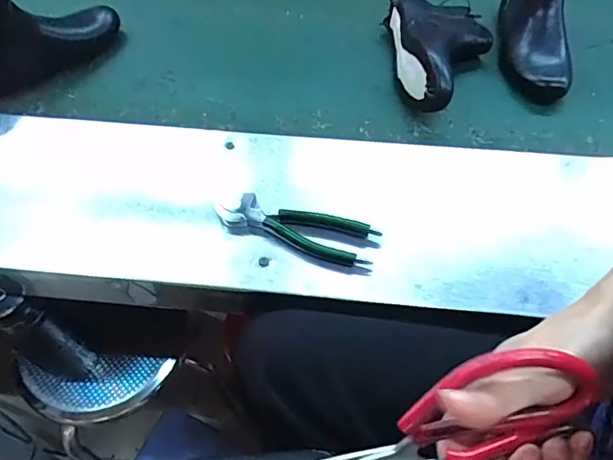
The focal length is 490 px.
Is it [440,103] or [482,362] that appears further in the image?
[440,103]

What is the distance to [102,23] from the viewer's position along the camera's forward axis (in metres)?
0.783

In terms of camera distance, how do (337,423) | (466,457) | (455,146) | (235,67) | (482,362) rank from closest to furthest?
(482,362)
(466,457)
(337,423)
(455,146)
(235,67)

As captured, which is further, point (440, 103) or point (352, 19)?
point (352, 19)

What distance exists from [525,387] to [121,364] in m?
0.671

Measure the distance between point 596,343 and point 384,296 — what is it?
0.871 feet

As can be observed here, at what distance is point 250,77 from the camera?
0.767 m

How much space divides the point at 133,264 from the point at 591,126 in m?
0.640

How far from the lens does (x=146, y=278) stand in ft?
1.724

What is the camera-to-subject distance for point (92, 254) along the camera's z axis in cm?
54.3

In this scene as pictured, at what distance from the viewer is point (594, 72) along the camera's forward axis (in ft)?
2.549

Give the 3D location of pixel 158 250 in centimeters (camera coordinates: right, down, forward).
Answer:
(-16.6, 2.3, 55.0)

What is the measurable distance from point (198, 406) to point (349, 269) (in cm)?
82.0

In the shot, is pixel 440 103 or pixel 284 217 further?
pixel 440 103

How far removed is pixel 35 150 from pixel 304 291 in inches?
16.07

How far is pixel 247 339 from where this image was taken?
49.2cm

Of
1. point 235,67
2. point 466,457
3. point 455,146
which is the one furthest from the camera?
point 235,67

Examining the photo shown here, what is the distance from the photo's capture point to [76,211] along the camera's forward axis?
58.4 centimetres

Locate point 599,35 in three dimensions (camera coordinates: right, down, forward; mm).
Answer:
(485, -321, 812)

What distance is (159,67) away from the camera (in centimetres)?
76.9

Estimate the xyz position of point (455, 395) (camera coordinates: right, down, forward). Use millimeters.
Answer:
(71, 79, 234)

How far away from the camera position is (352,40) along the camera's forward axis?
0.856 m

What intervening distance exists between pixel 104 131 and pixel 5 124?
0.429 feet
